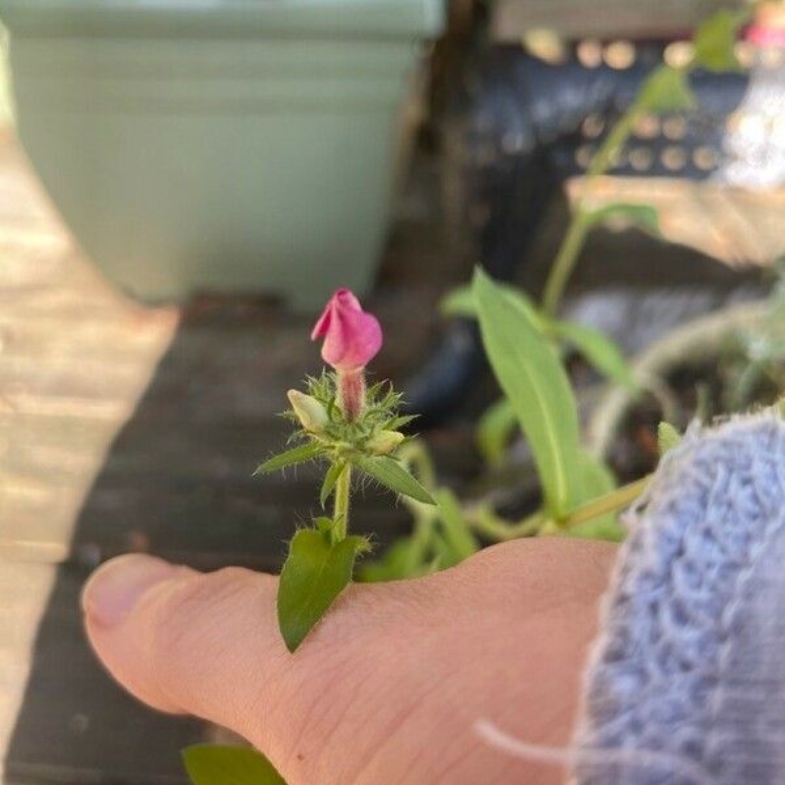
Q1. how far away is the plant stem at (580, 213) from the camera in this shot
[centimeters] Answer in a sentence.
A1. The plant stem at (580, 213) has a depth from the camera of 51.1 cm.

Q2. How far is the green leaf at (531, 389) from where the picture was taken (centimeters)? Answer in a sentence.
A2. The distance between the lens and the green leaf at (531, 389) is 38.3 cm.

